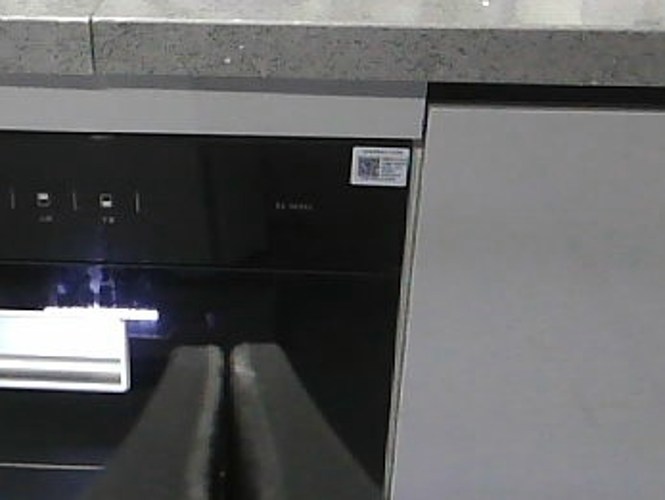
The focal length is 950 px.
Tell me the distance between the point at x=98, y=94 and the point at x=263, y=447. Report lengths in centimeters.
Somewhere around 57.5 centimetres.
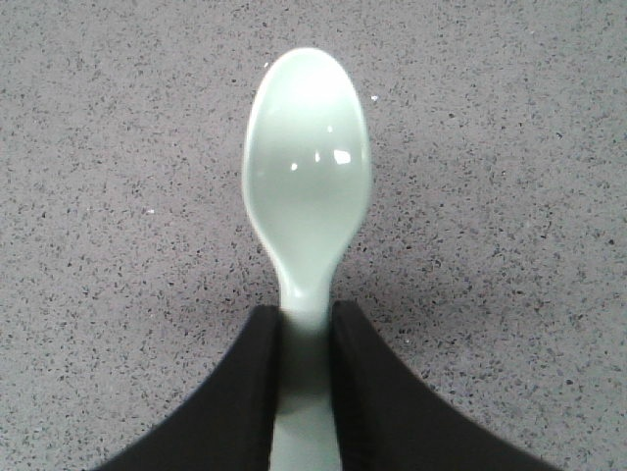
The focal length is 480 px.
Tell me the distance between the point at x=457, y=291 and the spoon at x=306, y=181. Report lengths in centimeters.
Somewhere around 17.5 centimetres.
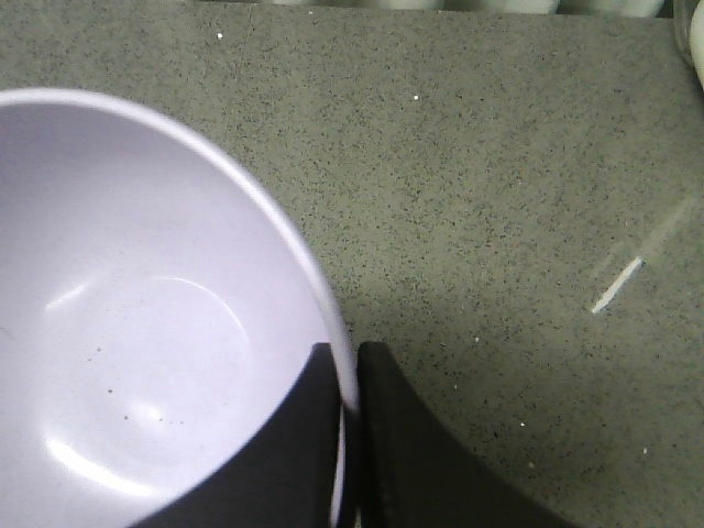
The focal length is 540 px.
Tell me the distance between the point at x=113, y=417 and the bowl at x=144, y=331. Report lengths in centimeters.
Somewhere around 2.6 centimetres.
